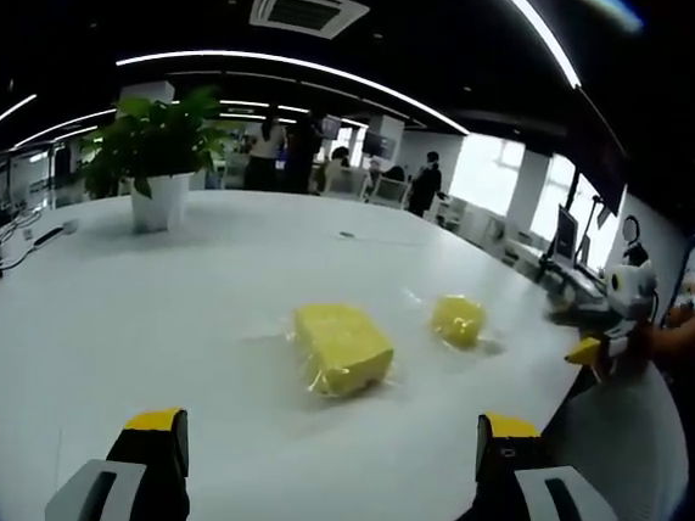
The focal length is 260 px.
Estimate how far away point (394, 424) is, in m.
0.20
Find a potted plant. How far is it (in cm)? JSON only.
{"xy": [156, 160], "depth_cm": 37.1}
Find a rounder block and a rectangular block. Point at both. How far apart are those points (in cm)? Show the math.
Rounder block: at (458, 320), depth ≈ 31.3 cm
Rectangular block: at (342, 348), depth ≈ 21.7 cm
Offset across the image ≈ 15.8 cm
Depth offset = 31.3 − 21.7 = 9.6 cm
Distance = √(offset across the image² + depth offset²) = √(15.8² + 9.6²) = 18.5 cm
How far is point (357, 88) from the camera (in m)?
4.01
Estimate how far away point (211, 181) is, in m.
2.84
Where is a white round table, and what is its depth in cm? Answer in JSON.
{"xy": [113, 330], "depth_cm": 20.9}
